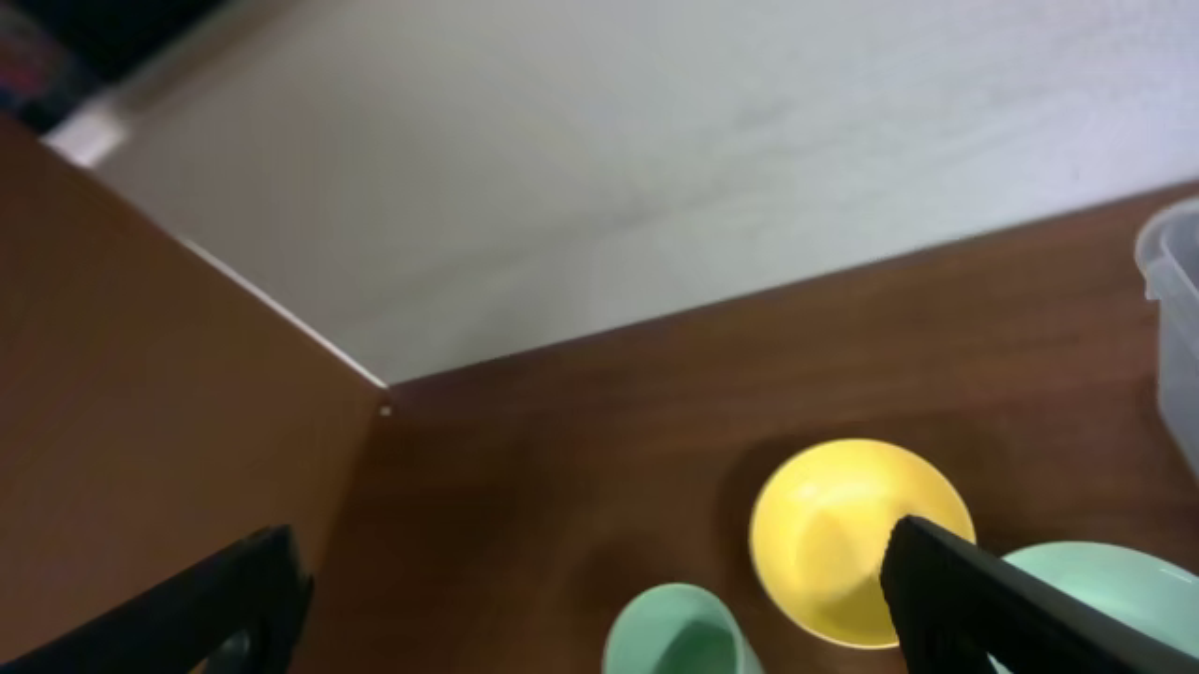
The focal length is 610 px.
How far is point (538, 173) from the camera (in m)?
0.479
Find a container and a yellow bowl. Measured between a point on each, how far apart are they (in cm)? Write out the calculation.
Container: pixel (1168, 242), depth: about 27.3 cm
Yellow bowl: pixel (843, 489), depth: about 39.8 cm
Gap across the image: about 17.3 cm
Depth gap = 39.8 - 27.3 = 12.5 cm
Total distance = sqrt(gap across the image^2 + depth gap^2) = sqrt(17.3^2 + 12.5^2) = 21.3 cm
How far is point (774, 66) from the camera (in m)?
0.390
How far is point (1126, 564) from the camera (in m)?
0.283
